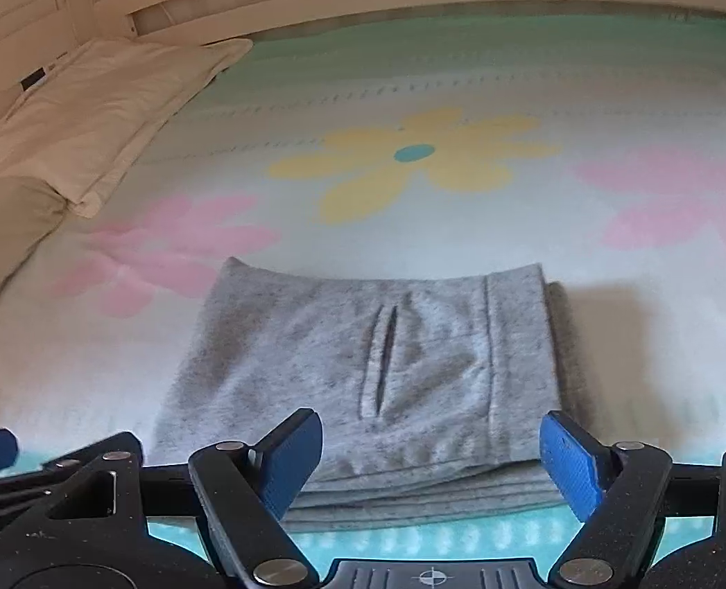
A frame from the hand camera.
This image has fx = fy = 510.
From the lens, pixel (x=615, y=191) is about 48.7cm away.
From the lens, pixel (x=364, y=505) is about 29.0cm away.
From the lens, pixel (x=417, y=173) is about 58.1cm away.
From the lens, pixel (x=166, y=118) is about 90.4cm away.
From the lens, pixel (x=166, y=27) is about 113.2cm away.
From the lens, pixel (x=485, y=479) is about 27.2cm away.
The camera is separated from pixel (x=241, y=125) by 79.1cm.
